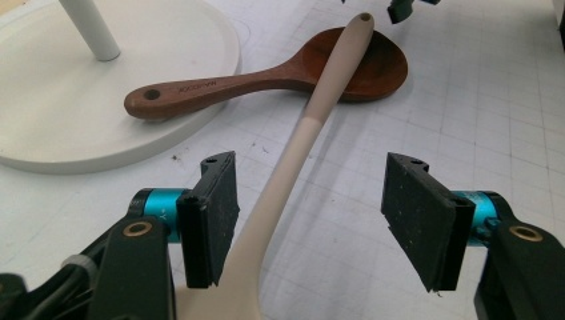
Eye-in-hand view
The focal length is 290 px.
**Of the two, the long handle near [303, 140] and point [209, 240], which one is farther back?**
The long handle near [303, 140] is farther.

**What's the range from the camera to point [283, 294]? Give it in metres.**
Approximately 0.146 metres.

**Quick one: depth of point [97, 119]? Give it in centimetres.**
About 19.2 centimetres from the camera.

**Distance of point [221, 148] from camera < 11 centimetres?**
No

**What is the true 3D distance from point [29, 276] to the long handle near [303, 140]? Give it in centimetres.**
About 16.2 centimetres, straight-line.

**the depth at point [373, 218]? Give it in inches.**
That's 6.7 inches.

